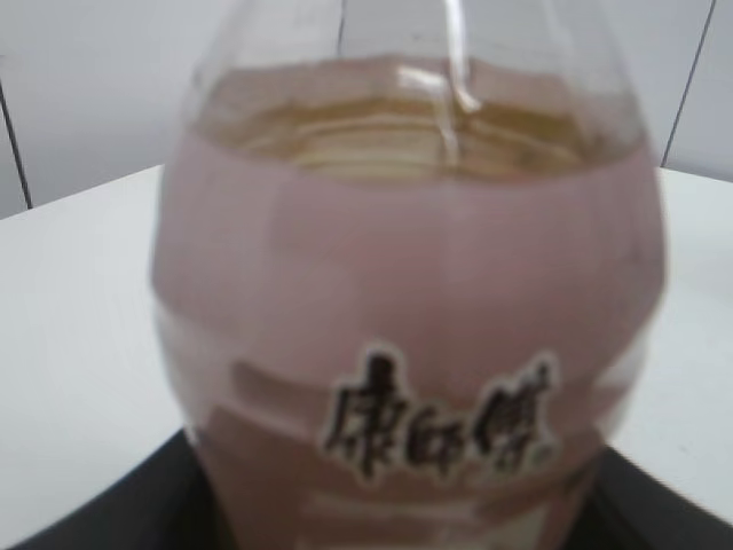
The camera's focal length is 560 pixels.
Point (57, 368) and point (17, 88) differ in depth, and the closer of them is point (57, 368).
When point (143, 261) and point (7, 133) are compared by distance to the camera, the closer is point (143, 261).
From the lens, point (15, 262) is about 363 mm away.
